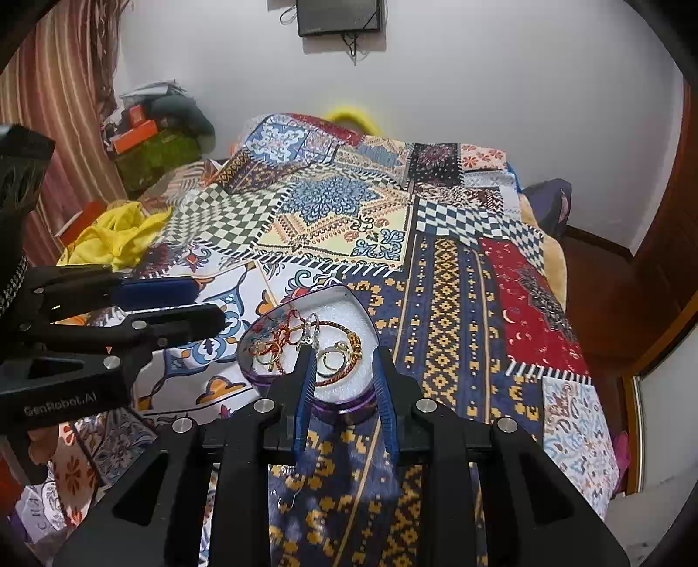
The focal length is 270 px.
(1) The spot at <495, 268> is how far from the camera?
(A) 25.1 cm
(B) 14.5 cm
Solution: A
(2) Need depth of the spot at <433, 119> from the camera.
(A) 66.4 cm
(B) 109.4 cm
Solution: B
(3) depth from camera for the spot at <457, 307>
(A) 11.0 cm
(B) 42.7 cm
(C) 21.7 cm
(D) 5.6 cm
Solution: C
(4) How far is the spot at <297, 123> from me, looking through this camera?
(A) 14.3 cm
(B) 59.7 cm
(C) 29.2 cm
Solution: B
(5) How far is the spot at <425, 346> from where the picture was taken?
(A) 19.6 cm
(B) 27.9 cm
Solution: A
